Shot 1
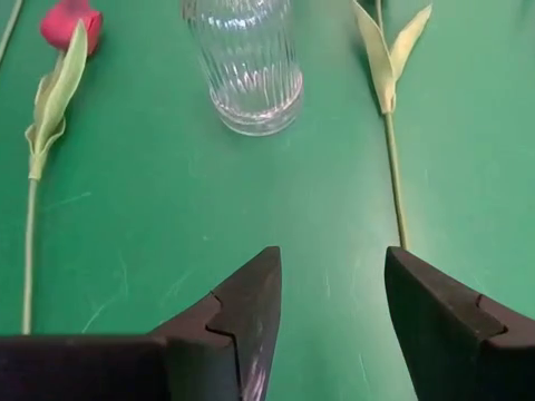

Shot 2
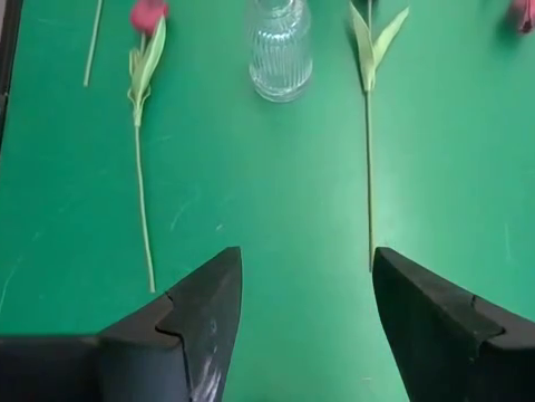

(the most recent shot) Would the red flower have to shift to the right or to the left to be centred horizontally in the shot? right
